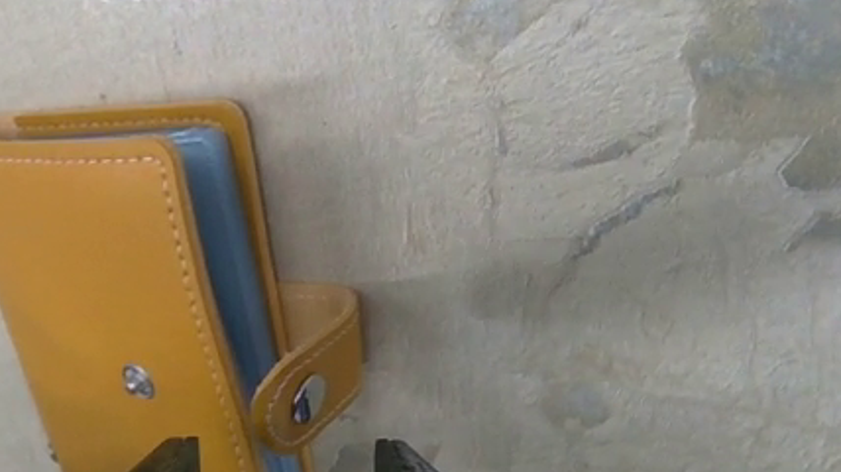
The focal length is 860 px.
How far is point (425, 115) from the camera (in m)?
0.16
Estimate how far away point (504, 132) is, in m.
0.15
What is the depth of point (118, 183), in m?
0.15
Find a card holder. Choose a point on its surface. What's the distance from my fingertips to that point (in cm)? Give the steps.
Where the fingertips would meet: at (283, 468), depth ≈ 14.8 cm
Card holder: at (73, 191), depth ≈ 15.8 cm
Forward = object depth - fingertip depth = 15.8 - 14.8 = 1.0 cm
Right of the fingertips ≈ -3.9 cm
Down from the fingertips ≈ -4.9 cm
Straight-line distance = √(forward² + right² + down²) = √(1.0² + (-3.9)² + (-4.9)²) = 6.3 cm
